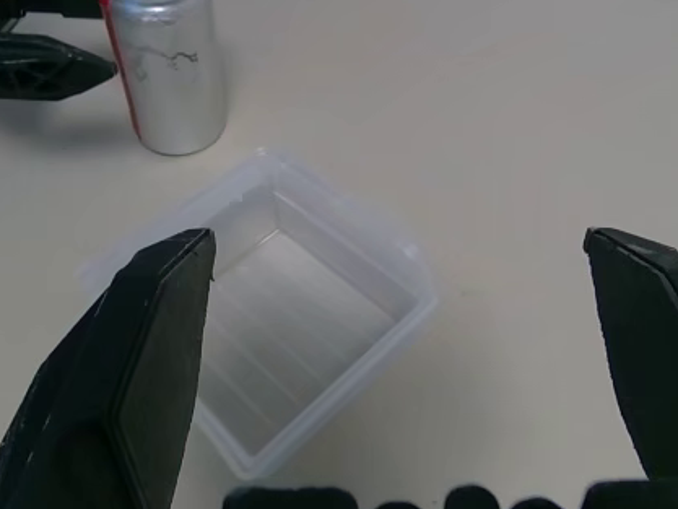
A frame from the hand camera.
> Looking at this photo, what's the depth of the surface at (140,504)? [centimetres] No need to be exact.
8
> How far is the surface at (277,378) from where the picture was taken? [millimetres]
257
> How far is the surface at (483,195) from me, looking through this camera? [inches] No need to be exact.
12
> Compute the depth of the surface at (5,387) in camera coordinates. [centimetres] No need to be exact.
27
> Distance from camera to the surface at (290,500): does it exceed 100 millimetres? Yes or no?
No
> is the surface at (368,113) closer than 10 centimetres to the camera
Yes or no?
No
